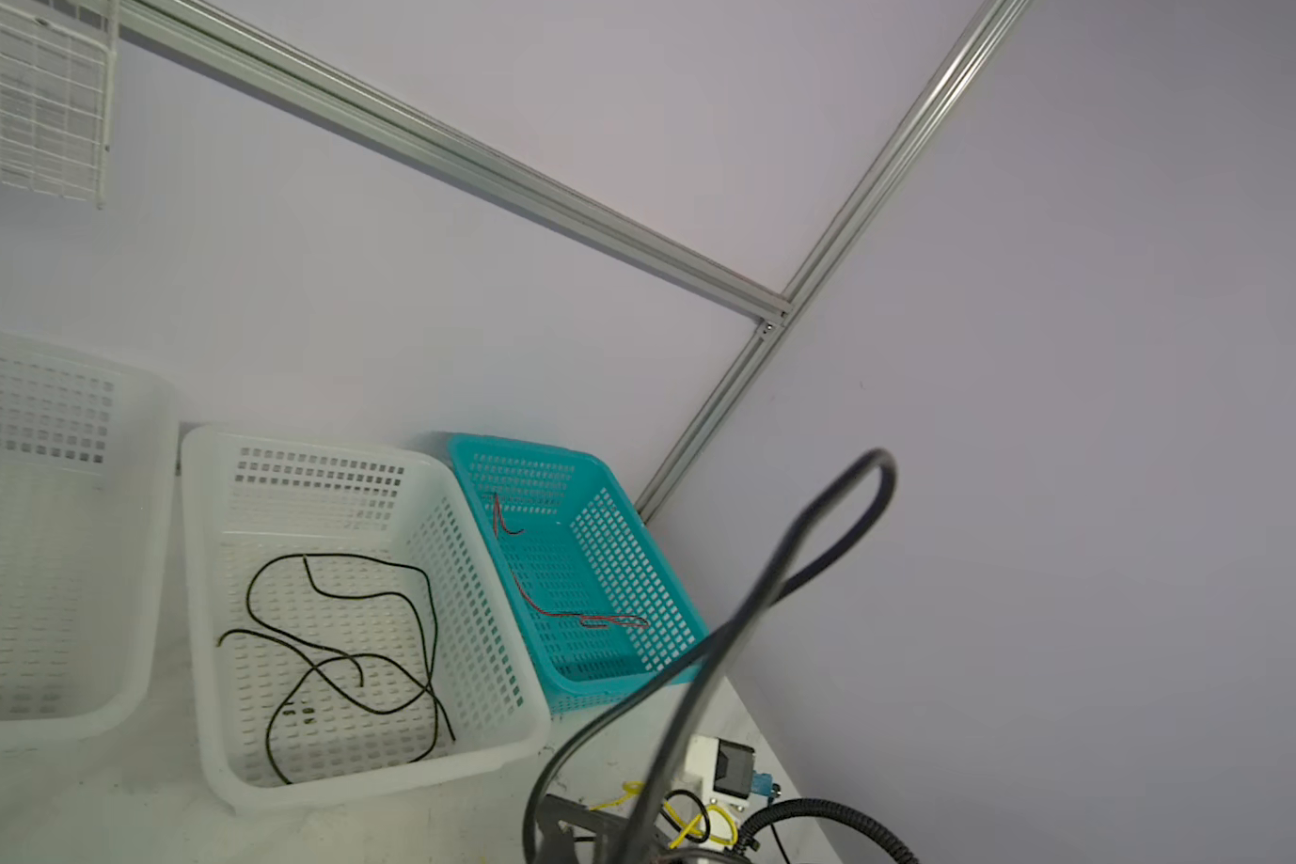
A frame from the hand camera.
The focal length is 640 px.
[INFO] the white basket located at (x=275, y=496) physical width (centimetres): 26.3
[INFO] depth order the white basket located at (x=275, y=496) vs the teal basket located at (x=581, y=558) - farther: teal basket
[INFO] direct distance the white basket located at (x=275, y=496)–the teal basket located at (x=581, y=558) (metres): 0.413
